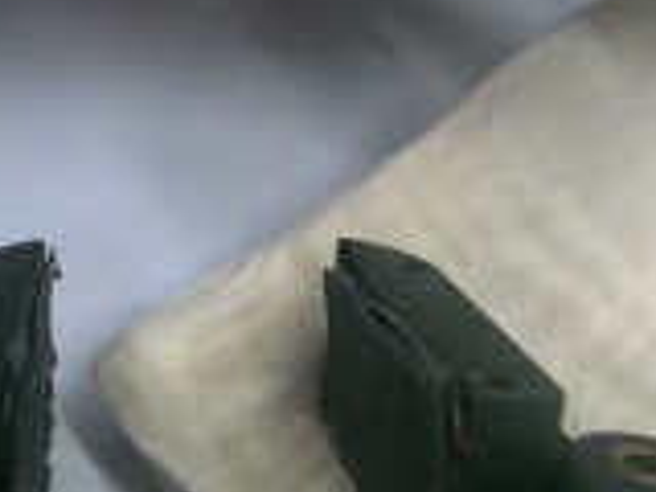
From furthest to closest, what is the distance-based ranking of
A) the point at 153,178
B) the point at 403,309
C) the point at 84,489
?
the point at 153,178
the point at 84,489
the point at 403,309

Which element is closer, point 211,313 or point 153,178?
point 211,313

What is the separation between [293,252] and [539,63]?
42mm

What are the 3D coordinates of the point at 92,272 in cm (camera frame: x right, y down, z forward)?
(-3.2, 0.4, 11.9)

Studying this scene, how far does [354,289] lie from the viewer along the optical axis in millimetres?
89

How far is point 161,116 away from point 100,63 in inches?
0.55

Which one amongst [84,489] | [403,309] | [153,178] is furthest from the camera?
[153,178]

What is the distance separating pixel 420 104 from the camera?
0.142m

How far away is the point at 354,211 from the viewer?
0.103 meters

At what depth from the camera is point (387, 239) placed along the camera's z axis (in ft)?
0.338

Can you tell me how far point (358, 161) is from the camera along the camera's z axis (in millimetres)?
135

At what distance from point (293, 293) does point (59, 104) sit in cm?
5.6

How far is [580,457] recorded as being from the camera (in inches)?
2.80

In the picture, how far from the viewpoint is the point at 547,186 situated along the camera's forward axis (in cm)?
10.9

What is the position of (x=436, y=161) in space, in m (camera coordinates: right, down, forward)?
(0.012, -0.010, 0.107)

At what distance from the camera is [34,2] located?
0.139 meters

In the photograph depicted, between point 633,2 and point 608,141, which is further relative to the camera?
point 633,2

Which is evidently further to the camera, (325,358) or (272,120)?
(272,120)

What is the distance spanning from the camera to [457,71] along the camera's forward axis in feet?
0.481

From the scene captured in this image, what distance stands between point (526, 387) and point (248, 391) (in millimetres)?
31

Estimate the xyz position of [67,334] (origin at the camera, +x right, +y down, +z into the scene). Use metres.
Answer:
(-0.034, 0.012, 0.115)

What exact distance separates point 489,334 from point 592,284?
2.9 cm

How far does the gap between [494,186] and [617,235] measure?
1.4cm
